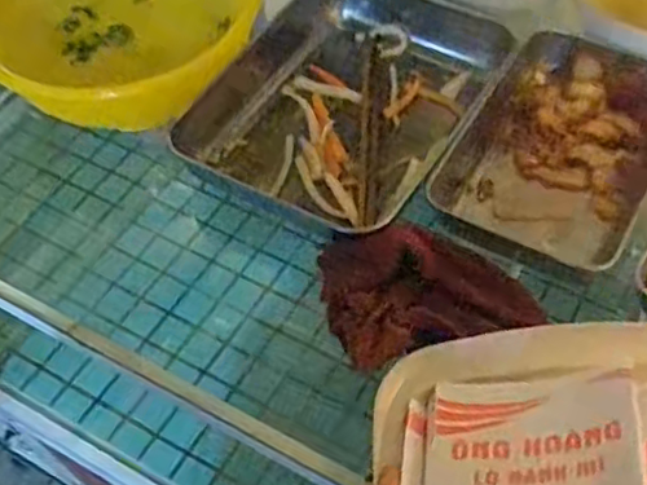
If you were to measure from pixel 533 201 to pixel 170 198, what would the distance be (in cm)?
55.4

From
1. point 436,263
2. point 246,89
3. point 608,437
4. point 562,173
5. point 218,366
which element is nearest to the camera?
point 608,437

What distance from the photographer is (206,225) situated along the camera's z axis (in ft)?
3.340

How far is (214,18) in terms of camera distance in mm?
911

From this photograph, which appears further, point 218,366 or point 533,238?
point 218,366

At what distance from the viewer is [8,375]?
921 millimetres

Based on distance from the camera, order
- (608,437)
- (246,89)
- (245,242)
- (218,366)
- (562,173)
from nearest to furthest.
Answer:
(608,437)
(562,173)
(246,89)
(218,366)
(245,242)

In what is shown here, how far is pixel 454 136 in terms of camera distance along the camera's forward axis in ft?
1.986

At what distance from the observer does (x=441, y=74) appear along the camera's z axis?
70.0 cm

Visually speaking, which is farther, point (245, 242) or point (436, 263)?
point (245, 242)

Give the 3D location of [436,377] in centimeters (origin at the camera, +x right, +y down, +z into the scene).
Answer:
(7.1, 8.4, 49.5)

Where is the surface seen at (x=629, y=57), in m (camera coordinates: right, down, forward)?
(0.250, -0.151, 0.637)

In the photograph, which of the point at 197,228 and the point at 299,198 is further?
the point at 197,228

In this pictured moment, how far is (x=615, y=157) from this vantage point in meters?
0.621

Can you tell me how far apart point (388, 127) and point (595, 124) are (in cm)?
17.0

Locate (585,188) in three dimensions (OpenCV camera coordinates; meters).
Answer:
(0.208, -0.043, 0.620)

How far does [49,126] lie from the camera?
105.7 cm

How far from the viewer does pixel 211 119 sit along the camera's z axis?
2.227 feet

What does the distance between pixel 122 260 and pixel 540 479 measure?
68.2cm

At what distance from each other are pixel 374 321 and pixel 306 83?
26.5 centimetres

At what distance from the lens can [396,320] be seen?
0.527m

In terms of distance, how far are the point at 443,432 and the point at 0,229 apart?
721 mm

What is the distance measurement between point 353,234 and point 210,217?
0.483 metres
